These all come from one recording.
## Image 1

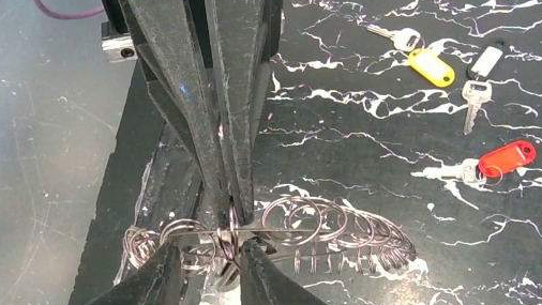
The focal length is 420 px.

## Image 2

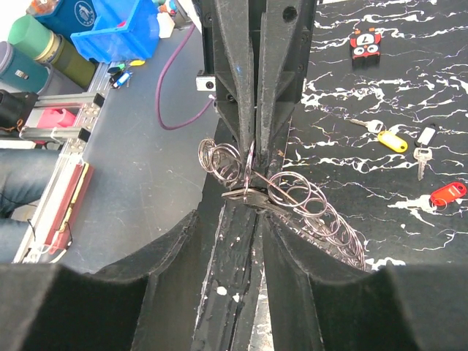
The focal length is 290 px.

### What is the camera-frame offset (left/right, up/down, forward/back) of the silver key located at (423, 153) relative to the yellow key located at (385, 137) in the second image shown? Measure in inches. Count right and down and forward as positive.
(1.8, 1.2, -1.1)

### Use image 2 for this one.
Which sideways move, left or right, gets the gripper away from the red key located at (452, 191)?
left

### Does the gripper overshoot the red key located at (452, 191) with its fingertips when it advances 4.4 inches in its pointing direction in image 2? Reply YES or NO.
NO

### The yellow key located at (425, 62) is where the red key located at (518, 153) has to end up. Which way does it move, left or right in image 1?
left

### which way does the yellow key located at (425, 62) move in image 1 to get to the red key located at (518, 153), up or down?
down

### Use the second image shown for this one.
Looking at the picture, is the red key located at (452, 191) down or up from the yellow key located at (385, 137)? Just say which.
down

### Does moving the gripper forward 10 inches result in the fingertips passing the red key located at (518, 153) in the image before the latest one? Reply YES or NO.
YES

